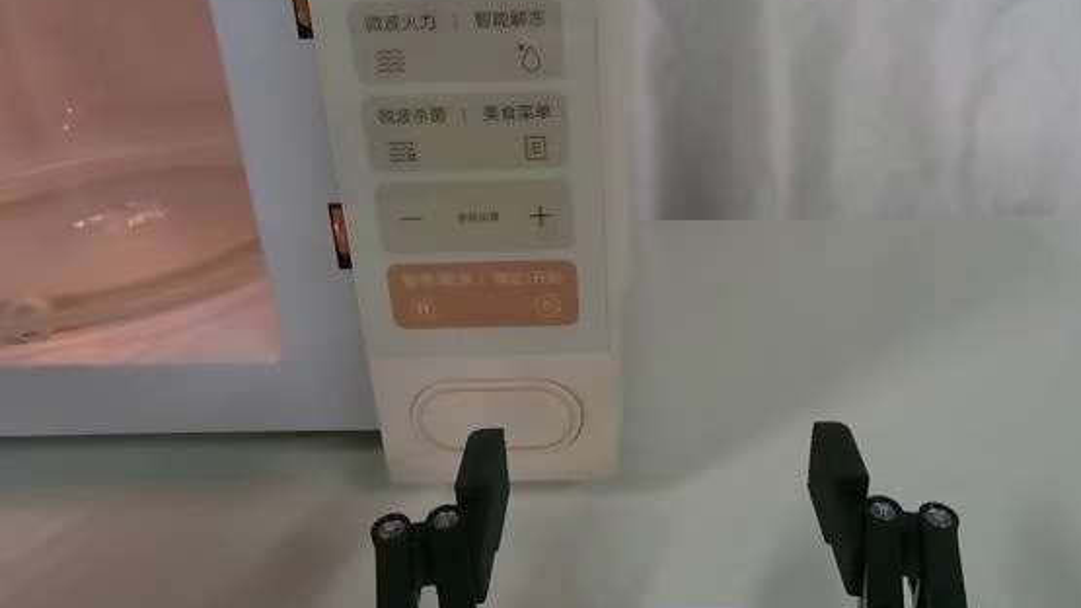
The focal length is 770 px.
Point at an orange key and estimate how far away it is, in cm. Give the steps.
Position in the image: (484, 293)
Opposite edges: (390, 297), (577, 292)
Apparent span = √((577 − 390)² + (297 − 292)²) = 187 px
True span ≈ 5.9 cm
Distance from the camera = focal length × true span / apparent span = 770 × 5.9 / 187 = 24.3 cm
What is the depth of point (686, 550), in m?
0.257
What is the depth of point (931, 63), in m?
0.549
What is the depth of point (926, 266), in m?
0.442
